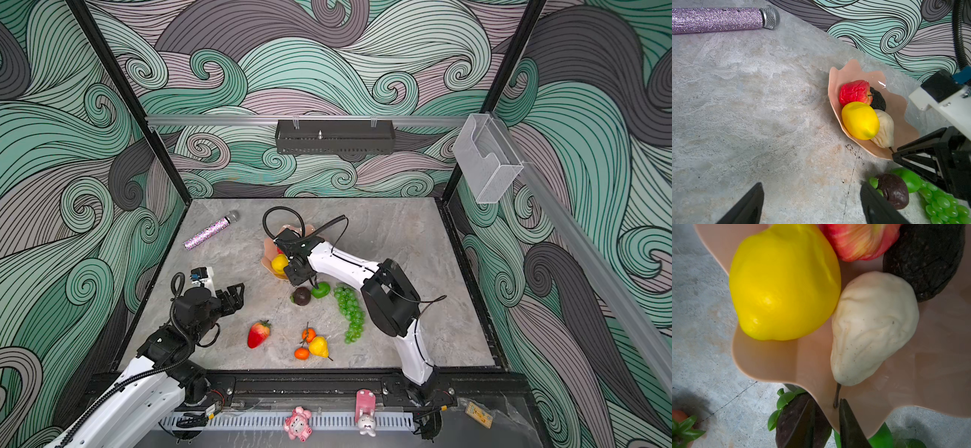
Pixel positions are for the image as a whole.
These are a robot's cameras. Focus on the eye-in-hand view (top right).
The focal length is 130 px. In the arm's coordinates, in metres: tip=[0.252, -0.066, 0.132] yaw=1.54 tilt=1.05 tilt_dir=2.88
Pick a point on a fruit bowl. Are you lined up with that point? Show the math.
Fruit bowl: at (894, 106)
Going straight down, the gripper lands at: (780, 192)
Gap right in the picture ~ 0.287 m
Gap up in the picture ~ 0.195 m
Picture right, in the arm's axes = (cos(yaw), sin(yaw)) = (cos(1.54), sin(1.54)) = (0.031, 1.000)
Picture up, in the arm's axes = (-sin(yaw), cos(yaw)) = (-1.000, 0.031)
Move = gap right * picture right + gap up * picture up = 0.287 * (0.031, 1.000) + 0.195 * (-1.000, 0.031) = (-0.186, 0.293) m
Target = tip + move = (0.252, -0.066) + (-0.186, 0.293) = (0.066, 0.227) m
Distance to move = sqrt((-0.186)**2 + 0.293**2) = 0.347 m
Lined up (within 0.02 m)? 0.347 >= 0.02, so no
